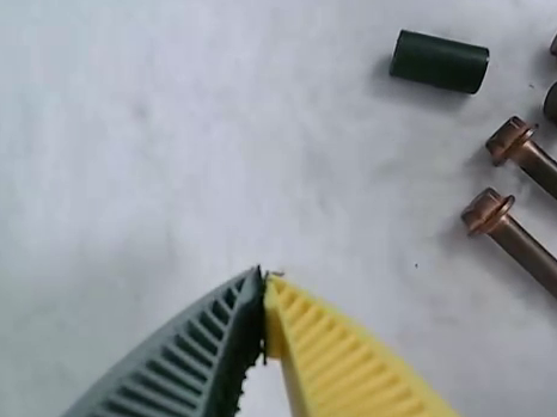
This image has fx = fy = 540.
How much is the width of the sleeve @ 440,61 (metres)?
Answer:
roughly 0.016 metres
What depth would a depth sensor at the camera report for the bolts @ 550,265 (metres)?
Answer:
roughly 0.167 metres
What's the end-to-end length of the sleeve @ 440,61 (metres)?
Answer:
roughly 0.031 metres
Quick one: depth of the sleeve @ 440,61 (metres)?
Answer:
roughly 0.185 metres
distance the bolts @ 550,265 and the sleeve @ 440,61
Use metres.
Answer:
roughly 0.075 metres
